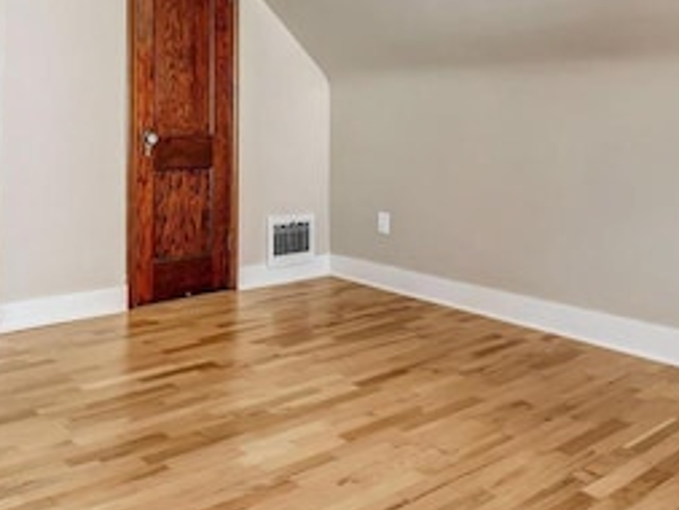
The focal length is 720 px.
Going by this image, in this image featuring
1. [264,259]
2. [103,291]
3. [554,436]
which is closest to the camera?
[554,436]

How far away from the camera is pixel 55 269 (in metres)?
3.53

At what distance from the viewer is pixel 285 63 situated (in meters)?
4.38

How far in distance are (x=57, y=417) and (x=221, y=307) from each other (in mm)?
1526

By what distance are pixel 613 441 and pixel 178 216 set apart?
2.41 meters

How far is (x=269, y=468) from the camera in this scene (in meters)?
2.26

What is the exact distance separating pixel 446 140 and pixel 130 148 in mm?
1769

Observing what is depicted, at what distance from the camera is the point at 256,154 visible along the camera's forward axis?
4.32 metres

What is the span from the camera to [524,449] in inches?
99.0

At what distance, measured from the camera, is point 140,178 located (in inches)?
148

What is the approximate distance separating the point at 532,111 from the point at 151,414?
7.84ft

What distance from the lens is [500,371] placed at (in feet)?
10.6

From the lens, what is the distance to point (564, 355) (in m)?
3.49

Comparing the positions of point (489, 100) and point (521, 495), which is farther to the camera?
point (489, 100)

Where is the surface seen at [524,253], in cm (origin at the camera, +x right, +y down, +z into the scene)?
(92, -4, 390)

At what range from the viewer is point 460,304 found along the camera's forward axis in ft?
13.8

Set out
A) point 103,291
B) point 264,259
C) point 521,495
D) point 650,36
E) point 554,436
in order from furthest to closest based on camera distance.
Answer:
point 264,259
point 103,291
point 650,36
point 554,436
point 521,495

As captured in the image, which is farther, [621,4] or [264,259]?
[264,259]

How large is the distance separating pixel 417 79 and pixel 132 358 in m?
2.24

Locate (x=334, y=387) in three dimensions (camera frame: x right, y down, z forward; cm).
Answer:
(-4, 49, 292)

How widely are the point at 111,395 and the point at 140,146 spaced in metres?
1.51

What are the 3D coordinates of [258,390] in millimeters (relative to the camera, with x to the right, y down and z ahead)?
(-328, 496, 2848)

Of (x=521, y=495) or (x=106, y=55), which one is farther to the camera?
(x=106, y=55)
